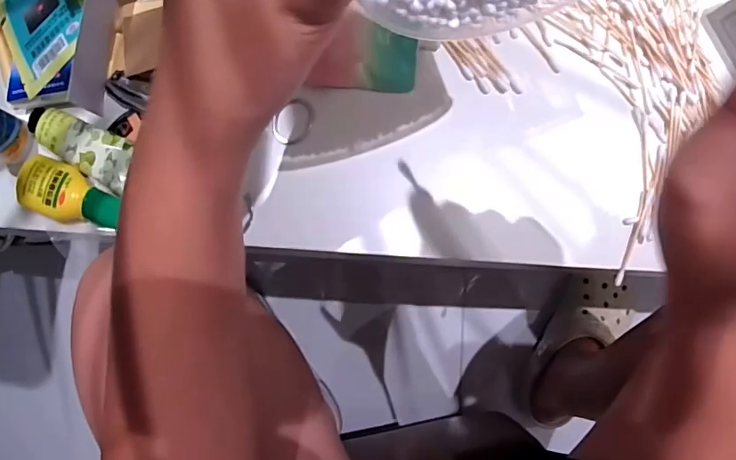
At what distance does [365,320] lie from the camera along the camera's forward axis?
68.5 cm

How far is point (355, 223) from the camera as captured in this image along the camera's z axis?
33.1 cm

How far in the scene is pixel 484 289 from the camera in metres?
1.098

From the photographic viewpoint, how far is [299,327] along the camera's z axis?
67.3 cm

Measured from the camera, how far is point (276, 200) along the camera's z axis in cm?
33.3

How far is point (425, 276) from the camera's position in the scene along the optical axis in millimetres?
1112

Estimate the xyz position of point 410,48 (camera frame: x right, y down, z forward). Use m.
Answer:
(0.023, -0.115, 0.334)

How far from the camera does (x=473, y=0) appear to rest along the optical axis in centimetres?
18.0

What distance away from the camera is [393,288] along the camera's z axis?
3.670ft

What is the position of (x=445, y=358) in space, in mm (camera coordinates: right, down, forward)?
(97, 166, 688)

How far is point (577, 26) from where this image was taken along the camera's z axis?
1.125 feet
